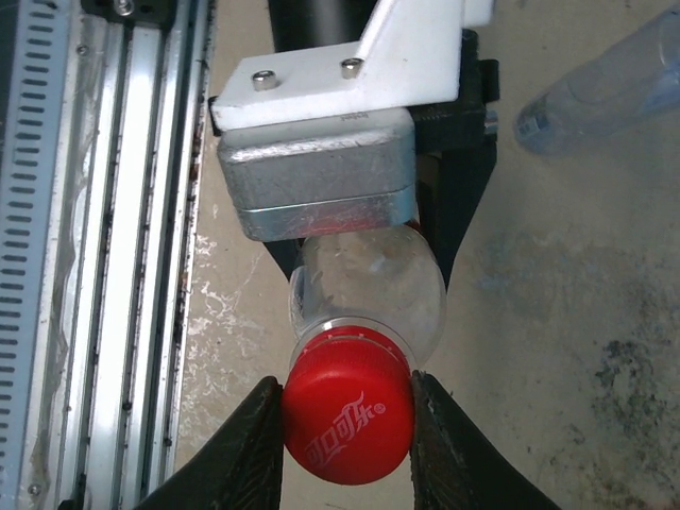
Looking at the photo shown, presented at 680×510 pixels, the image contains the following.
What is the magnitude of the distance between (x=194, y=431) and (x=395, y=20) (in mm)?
352

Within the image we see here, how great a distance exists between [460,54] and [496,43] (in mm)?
349

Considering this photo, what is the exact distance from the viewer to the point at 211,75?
349 mm

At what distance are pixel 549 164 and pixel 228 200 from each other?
0.945ft

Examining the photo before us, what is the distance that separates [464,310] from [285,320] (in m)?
0.157

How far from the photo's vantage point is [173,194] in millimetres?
347

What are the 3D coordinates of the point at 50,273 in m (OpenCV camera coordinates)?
(-0.233, 0.017, 0.332)

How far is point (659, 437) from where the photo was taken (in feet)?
1.265

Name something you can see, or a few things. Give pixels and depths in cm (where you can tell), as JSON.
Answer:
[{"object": "metal rail", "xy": [96, 266], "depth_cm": 33.7}, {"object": "red bottle cap", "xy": [346, 409], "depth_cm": 8.9}, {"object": "clear bottle", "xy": [367, 282]}]

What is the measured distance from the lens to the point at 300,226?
9.3cm

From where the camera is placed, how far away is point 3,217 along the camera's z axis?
329mm

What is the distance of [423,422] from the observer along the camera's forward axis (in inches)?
3.14

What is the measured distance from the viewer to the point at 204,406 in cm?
34.4

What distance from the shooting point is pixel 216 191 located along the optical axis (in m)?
0.346

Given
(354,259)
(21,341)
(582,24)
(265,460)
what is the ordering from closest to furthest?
(265,460)
(354,259)
(21,341)
(582,24)

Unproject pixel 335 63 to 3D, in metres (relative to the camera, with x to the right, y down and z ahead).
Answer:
(-0.001, -0.045, 0.099)

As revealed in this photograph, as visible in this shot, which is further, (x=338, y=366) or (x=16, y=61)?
(x=16, y=61)

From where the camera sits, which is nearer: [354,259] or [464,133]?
[464,133]
